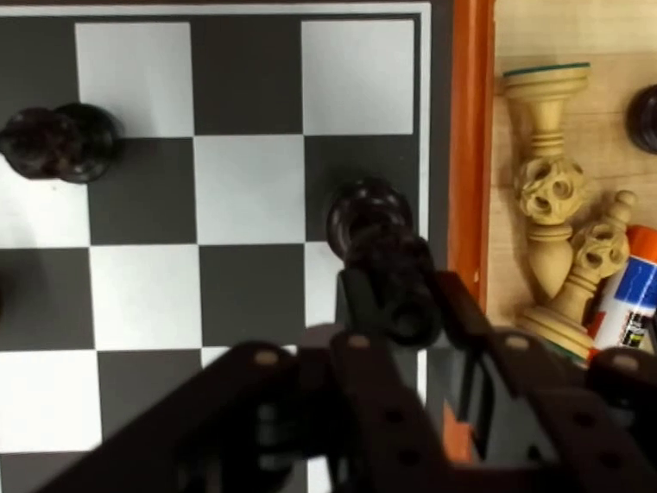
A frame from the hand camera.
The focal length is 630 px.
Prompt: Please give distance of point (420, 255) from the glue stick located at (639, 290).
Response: 12.0 cm

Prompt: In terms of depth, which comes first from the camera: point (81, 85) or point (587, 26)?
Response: point (81, 85)

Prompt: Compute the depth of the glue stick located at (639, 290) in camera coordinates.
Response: 24.8 cm

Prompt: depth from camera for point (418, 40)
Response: 22.8 cm

